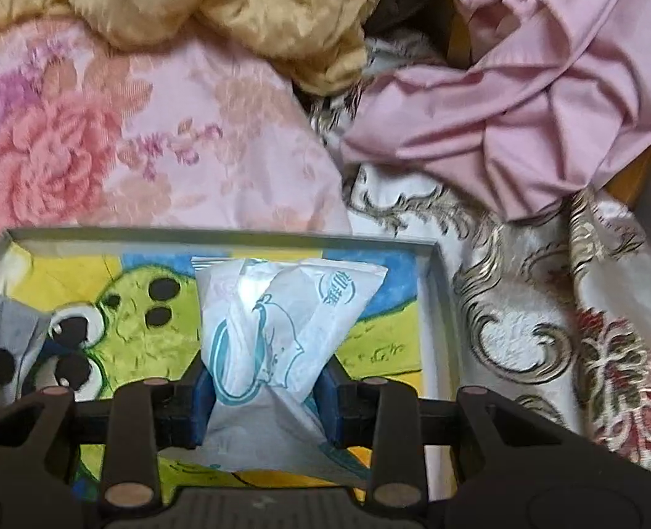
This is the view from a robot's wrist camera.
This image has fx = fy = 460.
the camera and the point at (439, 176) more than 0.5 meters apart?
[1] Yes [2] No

2

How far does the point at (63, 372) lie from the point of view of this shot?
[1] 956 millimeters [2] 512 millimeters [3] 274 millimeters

3

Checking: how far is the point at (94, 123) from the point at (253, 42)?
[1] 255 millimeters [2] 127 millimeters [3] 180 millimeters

3

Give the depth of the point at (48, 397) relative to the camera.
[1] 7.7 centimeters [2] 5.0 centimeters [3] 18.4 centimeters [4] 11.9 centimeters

1

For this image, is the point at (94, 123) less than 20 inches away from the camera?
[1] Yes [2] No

1

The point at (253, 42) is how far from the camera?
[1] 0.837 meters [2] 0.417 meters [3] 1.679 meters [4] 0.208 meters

2

